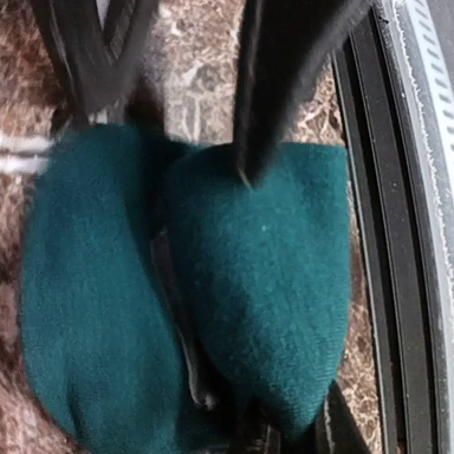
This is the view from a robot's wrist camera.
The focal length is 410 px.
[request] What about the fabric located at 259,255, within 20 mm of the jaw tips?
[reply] No.
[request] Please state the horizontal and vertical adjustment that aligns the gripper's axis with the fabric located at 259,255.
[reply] 8 mm left, then 38 mm up.
